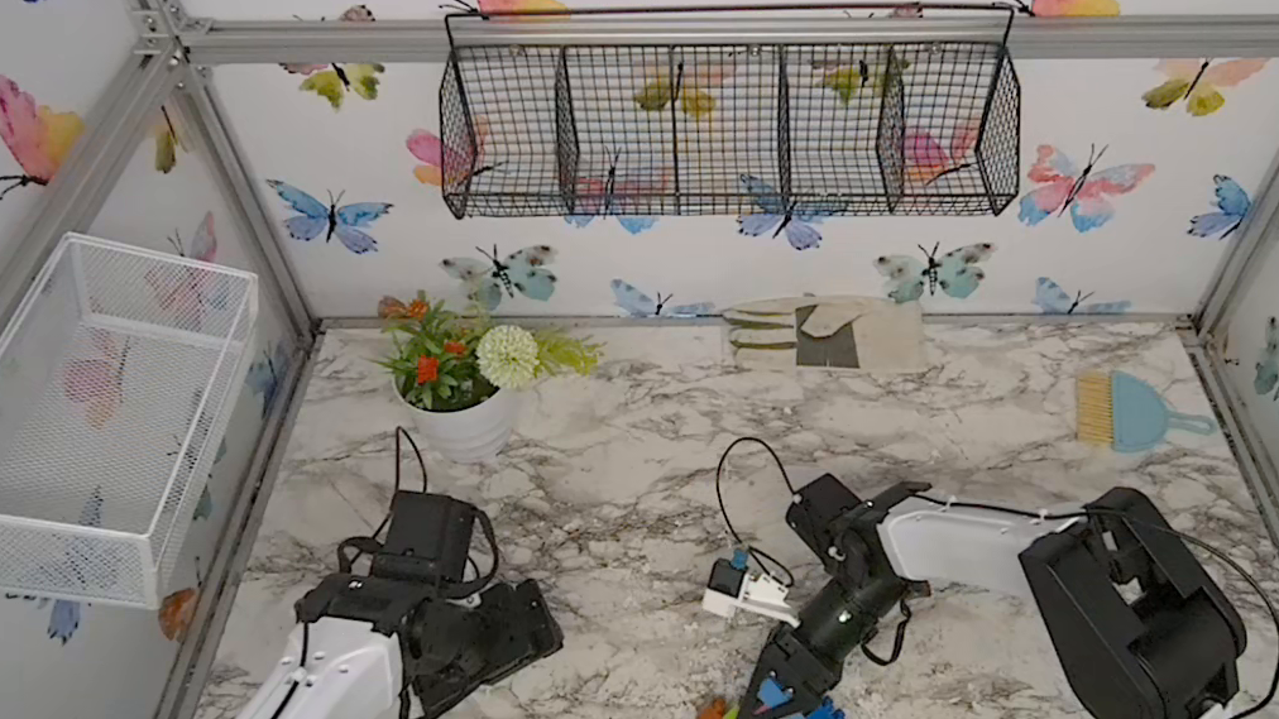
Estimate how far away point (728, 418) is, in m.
1.143
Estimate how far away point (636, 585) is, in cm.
99.4
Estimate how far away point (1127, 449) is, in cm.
110.7
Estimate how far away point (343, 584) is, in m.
0.621
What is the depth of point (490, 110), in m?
0.995
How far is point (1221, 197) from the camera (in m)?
1.131
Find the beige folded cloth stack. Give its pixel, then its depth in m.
(880, 334), 1.226 m
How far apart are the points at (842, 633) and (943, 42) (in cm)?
58.1
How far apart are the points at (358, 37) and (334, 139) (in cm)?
15.0
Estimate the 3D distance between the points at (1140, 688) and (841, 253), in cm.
75.6
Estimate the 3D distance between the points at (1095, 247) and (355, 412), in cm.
92.9
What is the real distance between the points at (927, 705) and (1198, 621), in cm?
39.1
